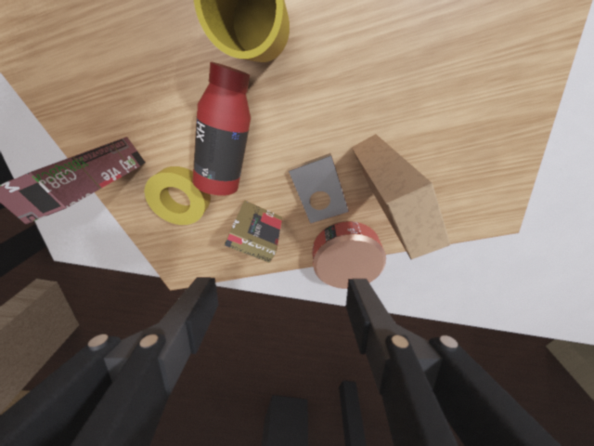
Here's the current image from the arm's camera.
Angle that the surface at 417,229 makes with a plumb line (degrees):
90°
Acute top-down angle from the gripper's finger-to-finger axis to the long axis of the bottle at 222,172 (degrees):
74°
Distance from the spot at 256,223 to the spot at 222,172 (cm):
6.3cm
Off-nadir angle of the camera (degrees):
33°
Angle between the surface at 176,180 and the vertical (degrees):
89°
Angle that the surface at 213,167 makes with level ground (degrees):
3°
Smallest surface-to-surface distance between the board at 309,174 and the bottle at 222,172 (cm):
4.5cm
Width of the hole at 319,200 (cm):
2.3cm
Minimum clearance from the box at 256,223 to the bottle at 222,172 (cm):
2.2cm
